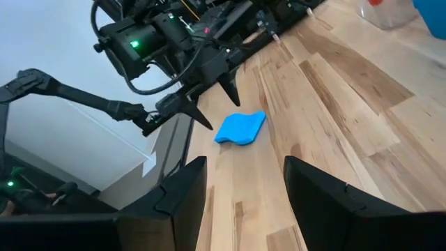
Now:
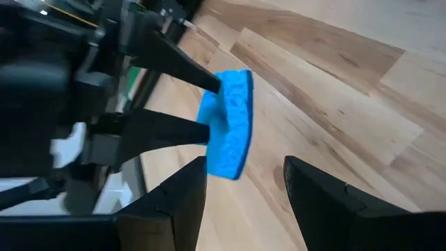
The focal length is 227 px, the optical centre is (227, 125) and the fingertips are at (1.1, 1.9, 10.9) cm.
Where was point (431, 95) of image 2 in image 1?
[415, 123]
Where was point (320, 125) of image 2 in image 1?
[338, 125]
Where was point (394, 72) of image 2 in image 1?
[402, 105]
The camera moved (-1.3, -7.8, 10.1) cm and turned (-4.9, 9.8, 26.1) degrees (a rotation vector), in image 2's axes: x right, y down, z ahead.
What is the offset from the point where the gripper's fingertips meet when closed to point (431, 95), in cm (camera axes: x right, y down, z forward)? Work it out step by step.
In image 1: (415, 123)
Lens distortion: small
With the camera's turn undone = (415, 123) rotated by (4.9, -9.8, -26.1) degrees = (339, 38)
Shift in x = 339 - 431 = -92 px
Pixels from centre = 339 - 227 = 112 px
Depth = (focal length · move right - pixels from centre · move ahead) / shift = (227 · (-1.3) - 112 · 10.1) / (-92) = (-295.1 - 1131.2) / (-92) = -1426.3 / (-92) = 15.5 cm
Right of the camera ≈ 14.1 cm
Down from the camera ≈ -2.1 cm
From the fingertips = (right, down, depth) - fingertips = (14.1, -2.1, 15.5) - (1.1, 1.9, 10.9) = (13.0, -4.0, 4.6) cm
If I closed now, would that point be between the fingertips? no
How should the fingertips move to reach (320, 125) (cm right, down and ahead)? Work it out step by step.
In image 1: (338, 125)
Lens distortion: small
With the camera's turn undone = (338, 125) rotated by (4.9, -9.8, -26.1) degrees = (281, 69)
Shift in y = 69 - 125 = -56 px
Pixels from centre = 69 - 125 = -56 px
Depth = (focal length · move down - pixels from centre · move ahead) / shift = (227 · (-7.8) - (-56) · 10.1) / (-56) = (-1770.6 - (-565.6)) / (-56) = -1205 / (-56) = 21.5 cm
Right of the camera ≈ 8.9 cm
Down from the camera ≈ 0.1 cm
From the fingertips = (right, down, depth) - fingertips = (8.9, 0.1, 21.5) - (1.1, 1.9, 10.9) = (7.8, -1.8, 10.6) cm
If I closed now, would that point be between the fingertips? no
